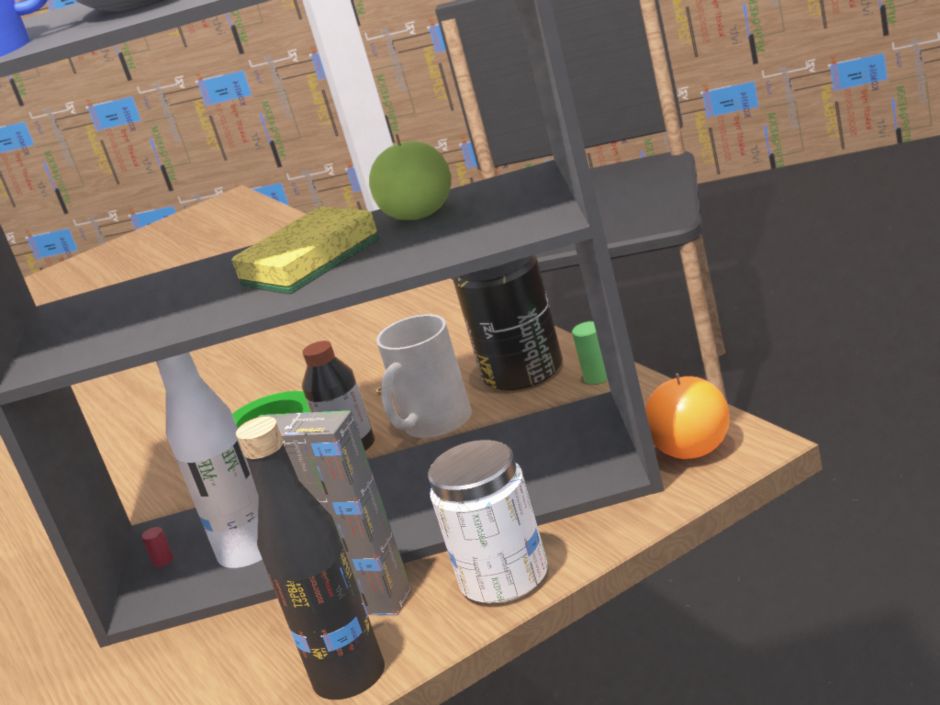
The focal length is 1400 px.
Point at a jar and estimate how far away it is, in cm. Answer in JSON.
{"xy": [487, 521], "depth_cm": 110.0}
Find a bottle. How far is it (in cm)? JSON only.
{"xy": [309, 571], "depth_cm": 103.3}
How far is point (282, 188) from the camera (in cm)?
401.4
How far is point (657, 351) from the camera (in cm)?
306.4
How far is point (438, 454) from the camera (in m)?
1.36
